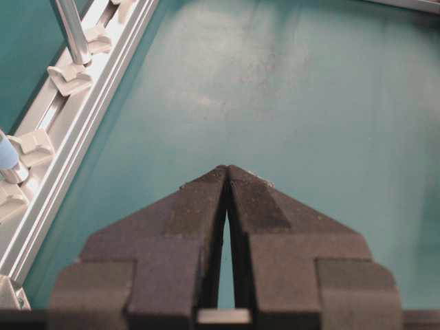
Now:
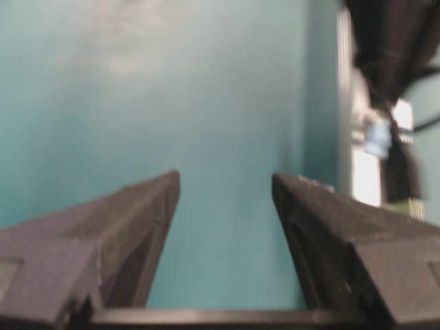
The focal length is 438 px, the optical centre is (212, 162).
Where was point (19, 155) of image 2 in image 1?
[162, 184]
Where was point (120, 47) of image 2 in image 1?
[265, 95]
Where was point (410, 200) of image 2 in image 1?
out of view
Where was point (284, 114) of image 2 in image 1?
[429, 183]
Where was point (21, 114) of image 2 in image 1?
[167, 145]
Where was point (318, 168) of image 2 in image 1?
out of view
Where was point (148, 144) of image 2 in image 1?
[289, 192]
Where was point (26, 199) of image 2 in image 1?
hidden
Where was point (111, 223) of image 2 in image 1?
on the gripper
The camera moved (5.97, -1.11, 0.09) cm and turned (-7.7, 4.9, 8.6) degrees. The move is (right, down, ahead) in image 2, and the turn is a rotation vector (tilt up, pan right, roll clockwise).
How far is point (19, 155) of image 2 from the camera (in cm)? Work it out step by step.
In image 1: (162, 184)
Lens distortion: small
Corrected for the turn = (162, 184) rotated by (7.7, -4.9, -8.6) degrees = (123, 135)
Disparity in x = 123 - 19 = 104 px
Pixels from centre = 123 - 212 = -89 px
Depth = (focal length * move right - pixels from centre * move ahead) / disparity = (438 * 5.97 - (-89) * 0.09) / 104 = (2614.86 - (-8.01)) / 104 = 2622.87 / 104 = 25.2 cm
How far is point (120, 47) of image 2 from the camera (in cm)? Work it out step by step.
In image 1: (265, 95)
Lens distortion: small
Corrected for the turn = (265, 95) rotated by (7.7, -4.9, -8.6) degrees = (213, 29)
Disparity in x = 213 - 120 = 93 px
Pixels from centre = 213 - 212 = 1 px
Depth = (focal length * move right - pixels from centre * move ahead) / disparity = (438 * 5.97 - 1 * 0.09) / 93 = (2614.86 - 0.09) / 93 = 2614.77 / 93 = 28.1 cm
